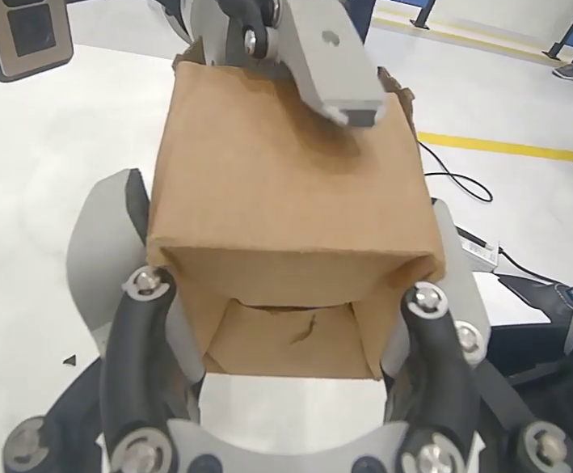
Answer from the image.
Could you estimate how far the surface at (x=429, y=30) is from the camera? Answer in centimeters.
303
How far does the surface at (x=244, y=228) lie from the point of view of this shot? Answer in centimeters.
10
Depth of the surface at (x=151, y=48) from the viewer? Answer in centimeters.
180
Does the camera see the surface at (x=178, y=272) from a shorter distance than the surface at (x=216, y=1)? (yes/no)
Yes.
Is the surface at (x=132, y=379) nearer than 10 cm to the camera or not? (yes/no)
Yes.
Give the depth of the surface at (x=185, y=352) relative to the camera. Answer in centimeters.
9
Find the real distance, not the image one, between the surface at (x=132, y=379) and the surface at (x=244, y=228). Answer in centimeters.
4
